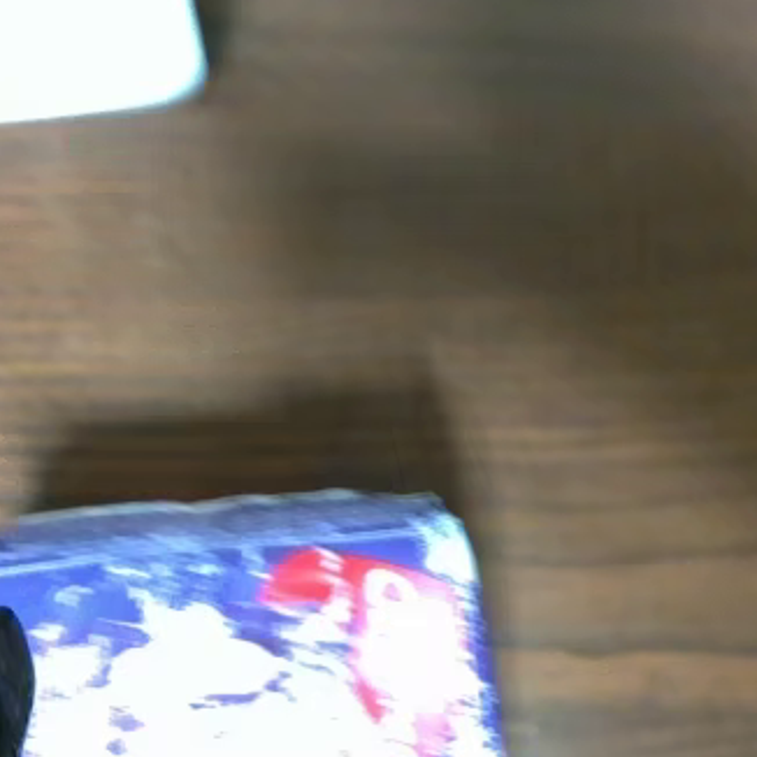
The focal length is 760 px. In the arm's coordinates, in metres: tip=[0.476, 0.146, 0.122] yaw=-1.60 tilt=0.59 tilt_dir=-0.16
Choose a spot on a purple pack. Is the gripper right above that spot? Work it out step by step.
Purple pack: at (254, 628)
Where the gripper would land: (358, 597)
Offset right in the image ≈ -0.022 m
Offset up in the image ≈ -0.006 m
Image right, in the arm's axes = (cos(yaw), sin(yaw)) = (cos(-1.60), sin(-1.60)) = (-0.029, -1.000)
Image up, in the arm's axes = (-sin(yaw), cos(yaw)) = (1.000, -0.029)
Move = offset right * image right + offset up * image up = -0.022 * (-0.029, -1.000) + (-0.006) * (1.000, -0.029) = (-0.005, 0.022) m
New position = tip + move = (0.476, 0.146) + (-0.005, 0.022) = (0.471, 0.168) m
Length of the move = sqrt((-0.005)^2 + 0.022^2) = 0.023 m
Lined up (within 0.02 m)? 0.023 >= 0.02, so no
